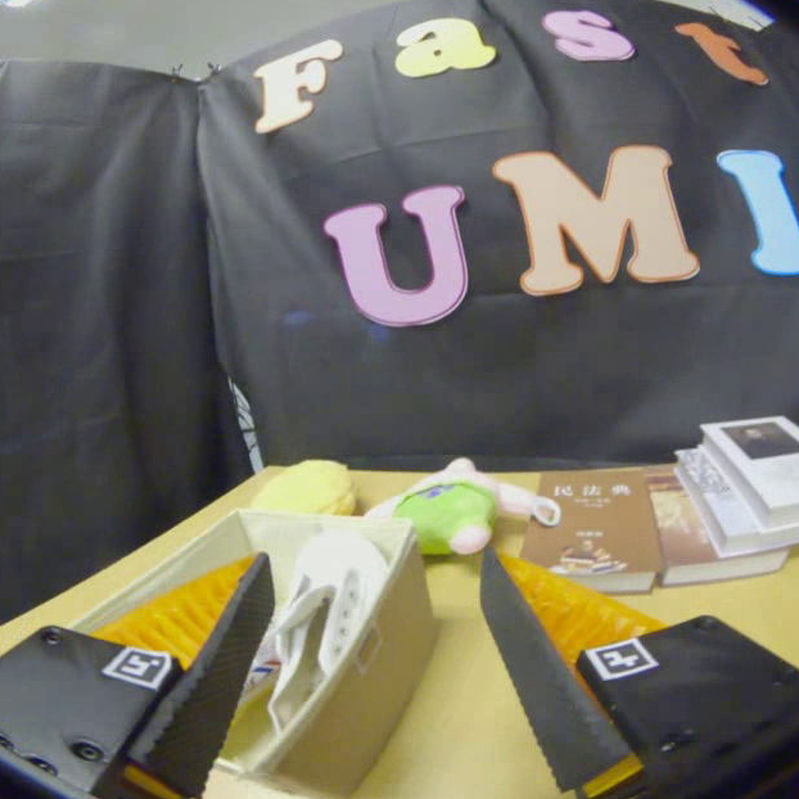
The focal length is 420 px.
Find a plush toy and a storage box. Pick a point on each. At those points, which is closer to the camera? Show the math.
Plush toy: at (311, 490), depth ≈ 57.3 cm
Storage box: at (356, 695), depth ≈ 19.2 cm
Compare the depths: 19.2 < 57.3
Closer: storage box
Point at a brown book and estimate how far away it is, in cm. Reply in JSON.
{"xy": [596, 547], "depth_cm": 40.5}
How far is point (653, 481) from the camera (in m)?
0.512
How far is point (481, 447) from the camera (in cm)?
86.0
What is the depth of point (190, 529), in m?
0.686
